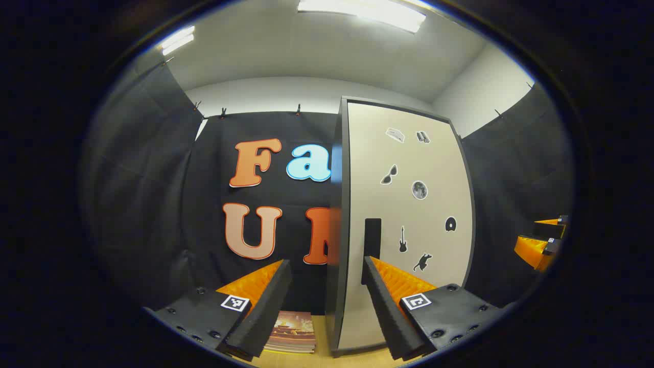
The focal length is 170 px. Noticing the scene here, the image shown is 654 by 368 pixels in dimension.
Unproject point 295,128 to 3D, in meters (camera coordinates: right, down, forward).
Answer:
(-0.182, -0.386, 0.898)

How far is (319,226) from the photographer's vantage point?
716 millimetres

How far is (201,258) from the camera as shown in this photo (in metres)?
0.608

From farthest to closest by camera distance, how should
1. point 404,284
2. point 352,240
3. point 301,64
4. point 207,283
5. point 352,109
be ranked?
point 301,64 → point 207,283 → point 352,109 → point 352,240 → point 404,284

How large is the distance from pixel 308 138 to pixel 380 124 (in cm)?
56.9

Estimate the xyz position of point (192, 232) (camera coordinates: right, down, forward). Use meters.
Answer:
(-0.709, 0.281, 0.619)

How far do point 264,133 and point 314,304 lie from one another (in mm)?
1126

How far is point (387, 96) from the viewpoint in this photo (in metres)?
1.658

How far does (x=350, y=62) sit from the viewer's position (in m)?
1.375

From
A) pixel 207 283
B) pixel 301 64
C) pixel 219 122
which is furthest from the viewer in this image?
pixel 301 64

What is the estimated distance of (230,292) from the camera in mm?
76

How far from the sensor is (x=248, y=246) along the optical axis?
2.225 feet

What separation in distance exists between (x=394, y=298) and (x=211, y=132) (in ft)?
3.681

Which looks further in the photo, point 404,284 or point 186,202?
point 186,202

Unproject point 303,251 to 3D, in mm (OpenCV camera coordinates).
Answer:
(-107, 346, 694)

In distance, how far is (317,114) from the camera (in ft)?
3.124

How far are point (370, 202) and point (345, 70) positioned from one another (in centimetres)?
202.8

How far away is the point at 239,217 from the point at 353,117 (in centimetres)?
69.3

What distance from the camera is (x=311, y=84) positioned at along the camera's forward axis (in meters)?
1.546

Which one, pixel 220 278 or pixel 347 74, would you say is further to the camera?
pixel 347 74

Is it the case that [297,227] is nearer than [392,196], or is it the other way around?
[392,196]

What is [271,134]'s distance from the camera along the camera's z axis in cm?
86.4

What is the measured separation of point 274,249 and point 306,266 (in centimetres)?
17.3
